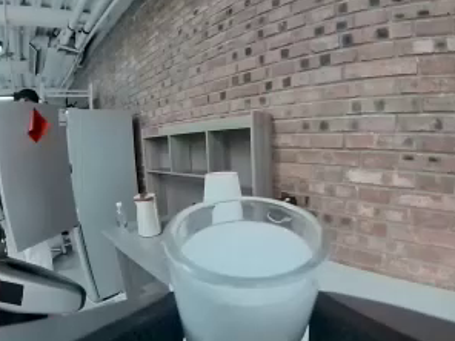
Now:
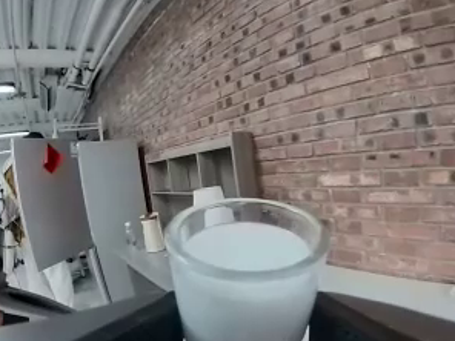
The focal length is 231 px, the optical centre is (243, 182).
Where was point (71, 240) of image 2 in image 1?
[54, 217]
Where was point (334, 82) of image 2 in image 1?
[377, 71]
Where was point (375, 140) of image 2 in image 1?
[415, 140]
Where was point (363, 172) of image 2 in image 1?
[397, 172]
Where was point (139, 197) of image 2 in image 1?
[130, 174]
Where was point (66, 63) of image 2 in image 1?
[60, 24]
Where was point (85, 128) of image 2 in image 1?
[74, 95]
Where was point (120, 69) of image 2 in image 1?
[118, 34]
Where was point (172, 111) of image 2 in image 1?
[177, 82]
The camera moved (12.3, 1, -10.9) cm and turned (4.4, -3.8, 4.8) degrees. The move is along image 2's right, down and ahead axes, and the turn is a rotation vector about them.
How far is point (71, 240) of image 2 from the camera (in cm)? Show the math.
Match in image 1: (54, 217)
Lens distortion: too large to triangulate
Estimated depth ≈ 143.1 cm
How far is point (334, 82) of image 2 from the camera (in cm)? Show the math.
Match in image 1: (377, 71)
Lens distortion: too large to triangulate
Estimated depth ≈ 75.7 cm
